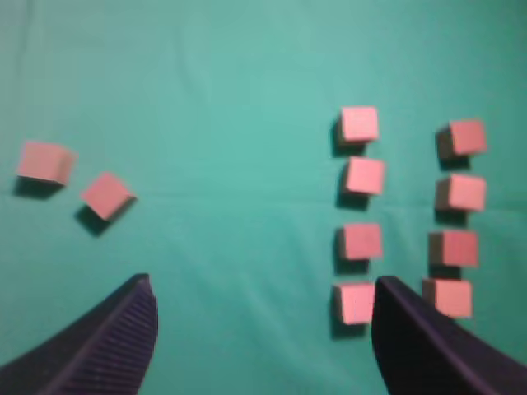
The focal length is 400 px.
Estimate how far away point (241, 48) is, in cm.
39.3
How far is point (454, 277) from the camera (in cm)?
37.2
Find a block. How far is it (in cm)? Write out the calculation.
Pixel: (459, 192)
Opposite edges: (460, 210), (462, 175)
Span in pixels = √((462 - 460)² + (210 - 175)²) = 35 px
Real span ≈ 3.1 cm
Distance from the camera = focal length · real span / span in pixels = 400 · 3.1 / 35 = 35.4 cm
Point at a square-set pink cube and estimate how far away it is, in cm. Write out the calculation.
Pixel: (356, 296)
Opposite edges: (354, 283), (354, 324)
Span in pixels = 324 - 283 = 41 px
Real span ≈ 3.3 cm
Distance from the camera = focal length · real span / span in pixels = 400 · 3.3 / 41 = 32.2 cm
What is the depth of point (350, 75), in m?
0.40
